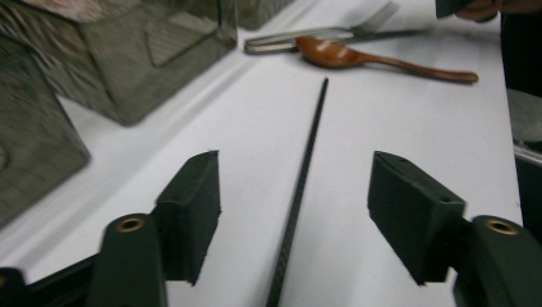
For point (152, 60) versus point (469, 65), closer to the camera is point (152, 60).
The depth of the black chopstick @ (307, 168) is 192 millimeters.
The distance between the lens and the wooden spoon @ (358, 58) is 271 millimeters.
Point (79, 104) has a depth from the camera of 215 millimeters.
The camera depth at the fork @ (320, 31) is 320 millimeters.
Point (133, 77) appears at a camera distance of 187 millimeters.
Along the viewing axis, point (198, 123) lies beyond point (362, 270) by 65 millimeters.
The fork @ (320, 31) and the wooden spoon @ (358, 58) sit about 75 millimeters from each other.
